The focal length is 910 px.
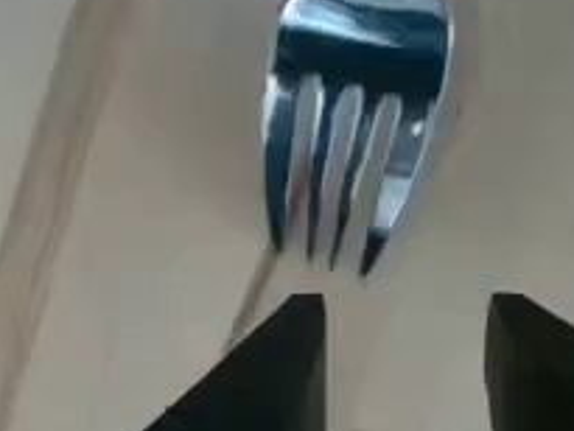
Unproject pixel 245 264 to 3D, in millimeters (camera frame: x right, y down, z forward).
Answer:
(-7, 8, 158)

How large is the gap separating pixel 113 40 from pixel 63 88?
1.2cm

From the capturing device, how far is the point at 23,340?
17.0cm

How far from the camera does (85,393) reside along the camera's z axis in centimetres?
17.0

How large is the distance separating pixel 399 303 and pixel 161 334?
0.043 meters

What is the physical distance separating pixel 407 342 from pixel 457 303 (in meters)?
0.011

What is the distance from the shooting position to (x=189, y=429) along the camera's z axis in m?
0.073

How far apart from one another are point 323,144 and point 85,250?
4.7cm

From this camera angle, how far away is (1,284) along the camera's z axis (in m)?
0.168

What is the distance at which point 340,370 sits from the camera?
160mm

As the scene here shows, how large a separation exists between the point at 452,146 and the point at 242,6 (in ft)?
0.133

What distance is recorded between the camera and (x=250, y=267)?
0.158 metres

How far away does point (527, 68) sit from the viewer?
0.464ft

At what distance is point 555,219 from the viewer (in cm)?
14.6

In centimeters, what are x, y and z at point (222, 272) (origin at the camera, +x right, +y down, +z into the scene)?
(-1.1, 1.0, 15.9)

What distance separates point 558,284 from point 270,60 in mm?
60

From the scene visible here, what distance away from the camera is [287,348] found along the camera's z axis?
90 mm

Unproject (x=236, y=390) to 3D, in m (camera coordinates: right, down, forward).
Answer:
(-0.004, 0.015, 0.080)
